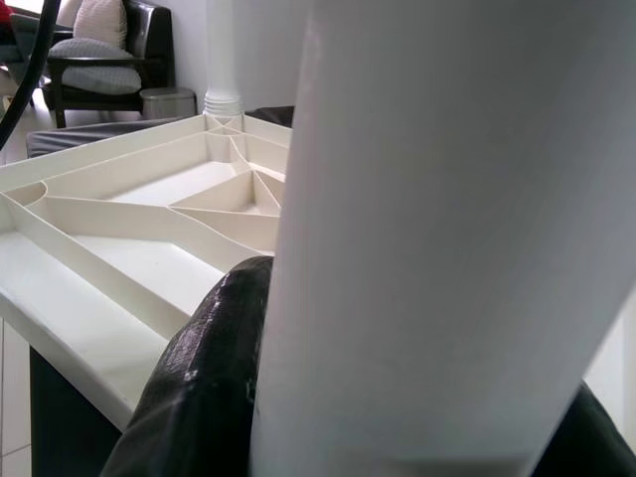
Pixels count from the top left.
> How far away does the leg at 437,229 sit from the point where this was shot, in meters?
Roughly 0.052 meters from the viewpoint.
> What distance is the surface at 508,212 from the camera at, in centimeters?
Depth: 5.0 centimeters.
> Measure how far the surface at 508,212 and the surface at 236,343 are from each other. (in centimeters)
Somewhere around 4.3 centimeters.
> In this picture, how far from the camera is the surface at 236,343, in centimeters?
Around 6.1 centimeters.
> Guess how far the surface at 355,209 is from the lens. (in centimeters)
Roughly 5.6 centimeters from the viewpoint.
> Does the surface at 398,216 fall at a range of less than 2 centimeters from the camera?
nope
